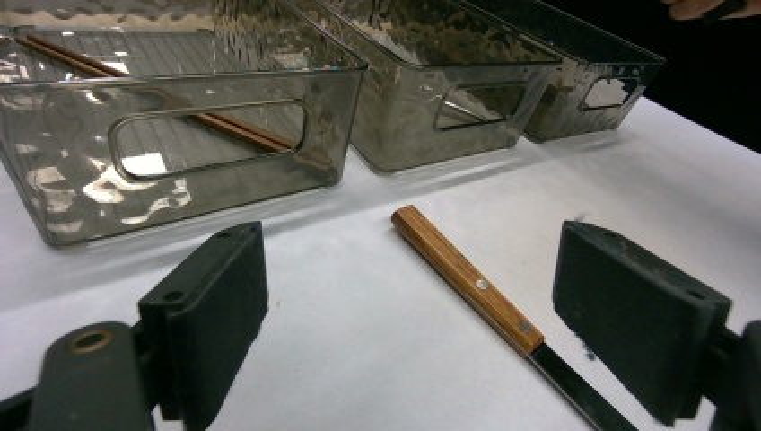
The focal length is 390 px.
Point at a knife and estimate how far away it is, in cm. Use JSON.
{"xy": [516, 329], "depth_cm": 17.7}
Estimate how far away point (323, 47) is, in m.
0.227
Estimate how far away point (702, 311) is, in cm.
6.1
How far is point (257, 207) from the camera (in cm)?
21.4
